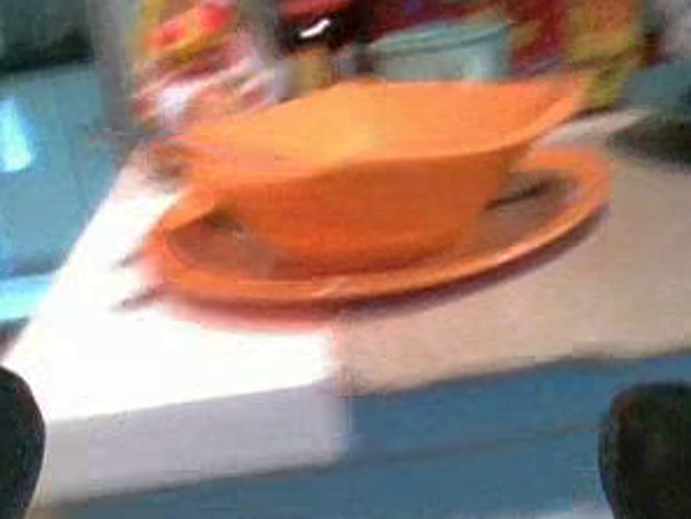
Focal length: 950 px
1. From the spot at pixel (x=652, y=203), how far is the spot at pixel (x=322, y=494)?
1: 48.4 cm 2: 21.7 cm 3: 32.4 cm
2: 21.7 cm
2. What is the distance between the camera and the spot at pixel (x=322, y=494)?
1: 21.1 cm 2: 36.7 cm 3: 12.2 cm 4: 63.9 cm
2: 36.7 cm
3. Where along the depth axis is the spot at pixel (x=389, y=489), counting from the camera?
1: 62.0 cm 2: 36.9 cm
2: 36.9 cm
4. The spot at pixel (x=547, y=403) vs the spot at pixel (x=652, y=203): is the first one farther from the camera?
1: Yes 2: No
2: No
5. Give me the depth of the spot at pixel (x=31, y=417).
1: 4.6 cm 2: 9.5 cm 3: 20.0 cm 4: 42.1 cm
2: 9.5 cm
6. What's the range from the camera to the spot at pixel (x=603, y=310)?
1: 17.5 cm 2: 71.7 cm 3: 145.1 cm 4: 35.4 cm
4: 35.4 cm
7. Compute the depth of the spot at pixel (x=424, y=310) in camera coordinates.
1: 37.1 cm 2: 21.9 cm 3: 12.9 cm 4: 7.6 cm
1: 37.1 cm
